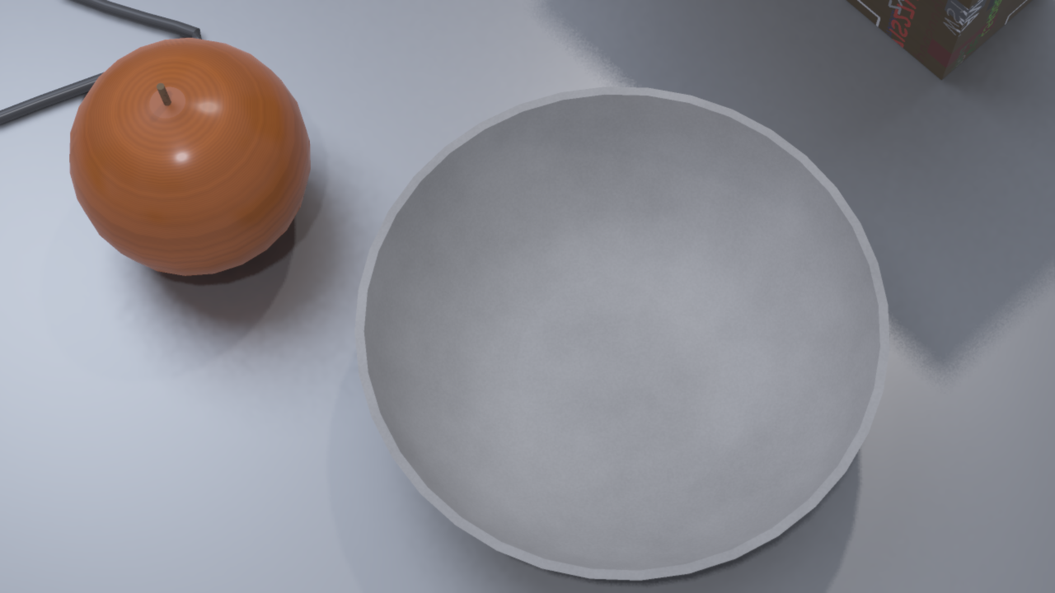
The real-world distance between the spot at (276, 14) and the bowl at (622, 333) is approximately 7.3 inches.
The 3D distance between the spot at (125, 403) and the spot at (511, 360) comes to 5.2 inches.
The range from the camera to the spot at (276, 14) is 25.5 inches.
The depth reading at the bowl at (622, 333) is 23.2 inches.
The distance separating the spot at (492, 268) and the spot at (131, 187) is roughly 4.9 inches.
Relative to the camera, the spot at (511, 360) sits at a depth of 23.0 inches.
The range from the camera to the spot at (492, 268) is 23.3 inches.
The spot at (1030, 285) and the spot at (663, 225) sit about 5.1 inches from each other.
